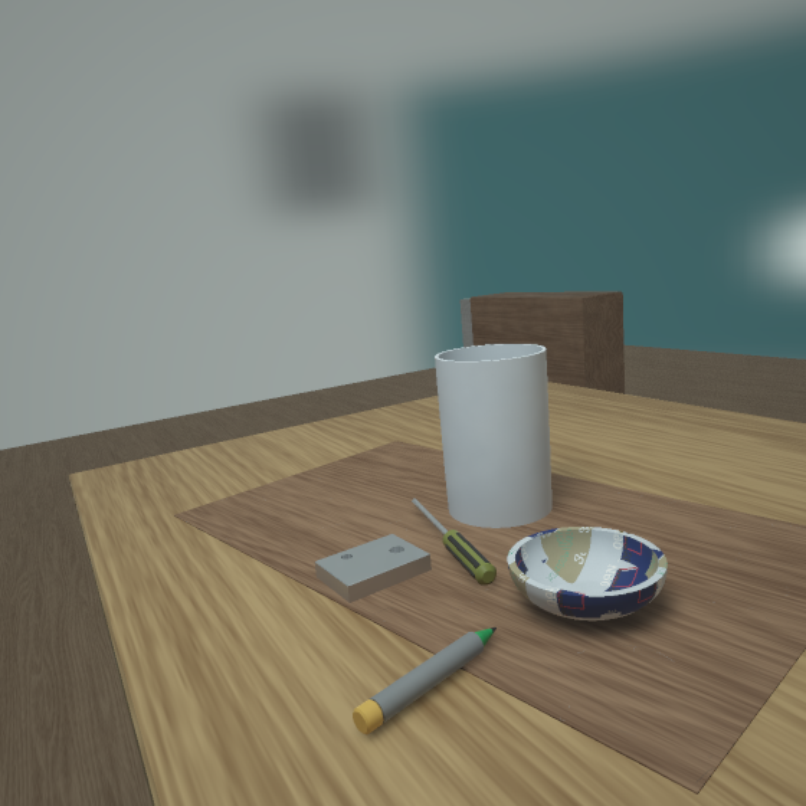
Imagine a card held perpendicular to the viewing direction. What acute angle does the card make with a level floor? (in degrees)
~78°

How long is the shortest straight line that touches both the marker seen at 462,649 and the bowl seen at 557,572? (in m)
~0.025 metres

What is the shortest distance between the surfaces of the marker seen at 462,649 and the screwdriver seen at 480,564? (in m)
~0.054 metres

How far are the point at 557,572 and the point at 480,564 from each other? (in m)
~0.049 metres

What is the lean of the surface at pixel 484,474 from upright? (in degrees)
~1°

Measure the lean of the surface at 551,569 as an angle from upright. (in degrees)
~52°

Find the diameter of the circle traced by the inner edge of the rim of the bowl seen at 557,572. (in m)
~0.080 metres

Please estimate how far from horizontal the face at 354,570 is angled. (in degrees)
~0°

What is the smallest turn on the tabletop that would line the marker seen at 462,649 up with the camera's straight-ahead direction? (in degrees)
~48°

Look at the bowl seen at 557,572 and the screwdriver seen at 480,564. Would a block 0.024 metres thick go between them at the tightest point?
nope

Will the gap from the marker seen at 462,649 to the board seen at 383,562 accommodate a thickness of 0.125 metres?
nope

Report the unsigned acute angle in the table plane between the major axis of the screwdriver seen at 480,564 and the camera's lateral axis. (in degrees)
~73°

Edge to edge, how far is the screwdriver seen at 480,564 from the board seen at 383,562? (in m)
~0.016 metres

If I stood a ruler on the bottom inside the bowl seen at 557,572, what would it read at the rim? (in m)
~0.025 metres

